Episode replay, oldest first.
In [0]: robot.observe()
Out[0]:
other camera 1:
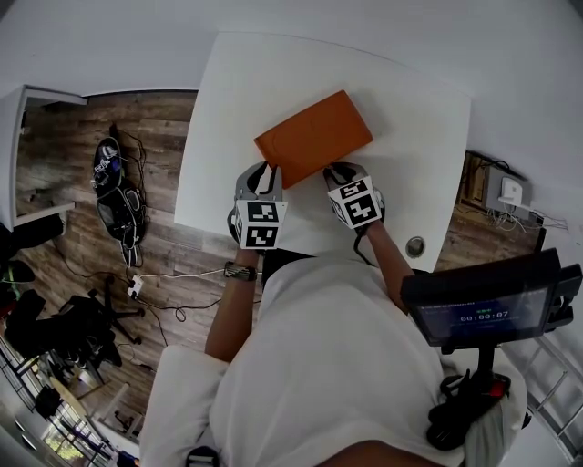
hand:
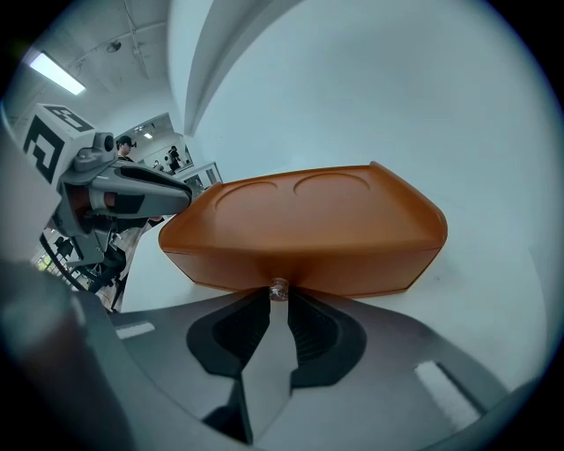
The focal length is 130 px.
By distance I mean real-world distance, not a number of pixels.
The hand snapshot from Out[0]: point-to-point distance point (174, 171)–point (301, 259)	479.5 cm
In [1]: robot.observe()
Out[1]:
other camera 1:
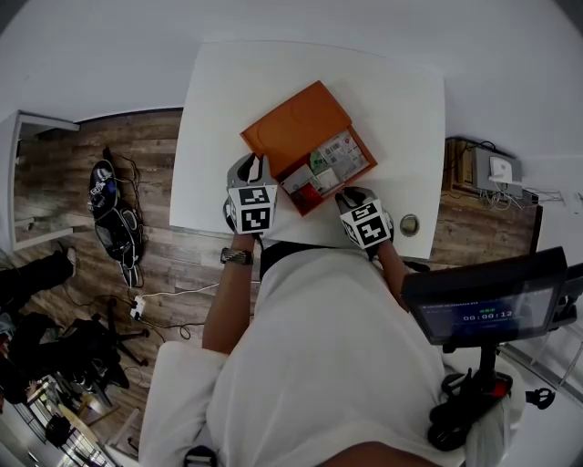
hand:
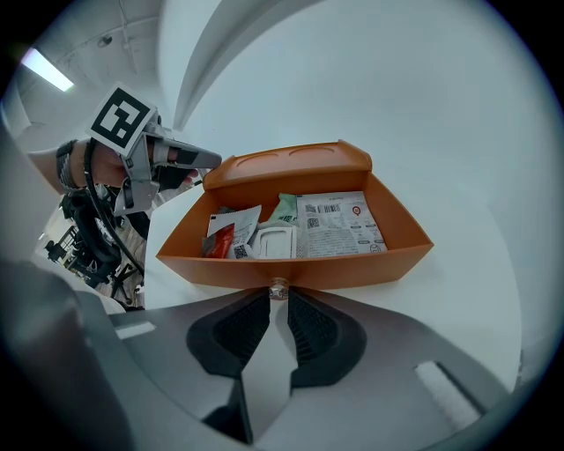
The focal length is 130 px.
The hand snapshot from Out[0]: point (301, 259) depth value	9.6 cm
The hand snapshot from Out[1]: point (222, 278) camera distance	12.2 cm
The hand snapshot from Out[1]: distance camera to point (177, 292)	13.4 cm
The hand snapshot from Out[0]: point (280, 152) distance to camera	56.2 cm
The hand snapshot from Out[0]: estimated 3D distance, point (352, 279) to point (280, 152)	59.7 cm
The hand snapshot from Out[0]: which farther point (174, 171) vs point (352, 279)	point (174, 171)
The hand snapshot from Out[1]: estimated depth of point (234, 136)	83.7 cm
